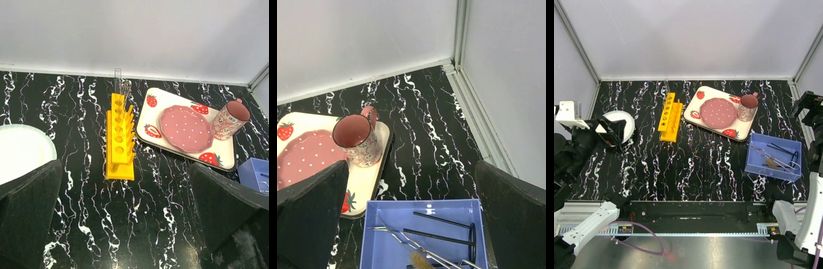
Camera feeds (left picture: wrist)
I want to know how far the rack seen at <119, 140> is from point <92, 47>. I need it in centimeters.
37 cm
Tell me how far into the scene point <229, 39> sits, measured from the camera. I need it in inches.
33 in
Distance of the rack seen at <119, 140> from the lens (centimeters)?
57 cm
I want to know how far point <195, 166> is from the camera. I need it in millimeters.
138 mm
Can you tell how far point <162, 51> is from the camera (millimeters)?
814 mm
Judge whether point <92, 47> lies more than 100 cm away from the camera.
no
